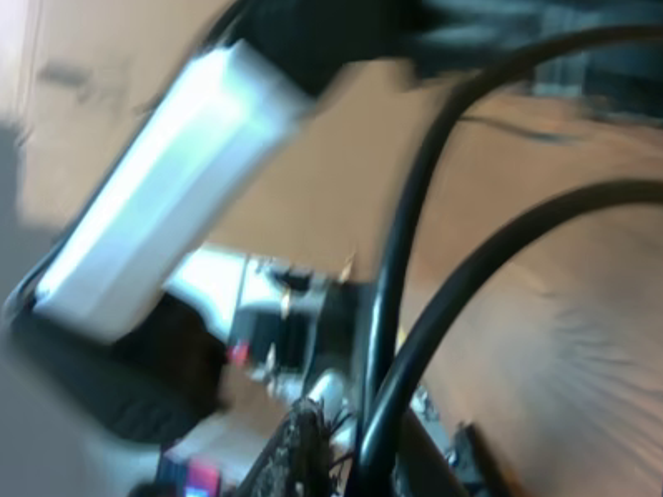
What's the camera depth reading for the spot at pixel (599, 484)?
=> 16.2 inches
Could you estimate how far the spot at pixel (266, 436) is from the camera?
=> 15.2 inches
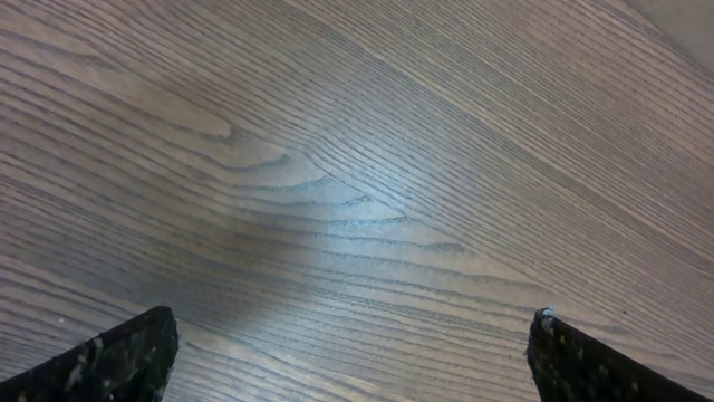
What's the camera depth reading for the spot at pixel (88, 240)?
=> 8.2 inches
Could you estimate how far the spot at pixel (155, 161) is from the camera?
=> 8.6 inches
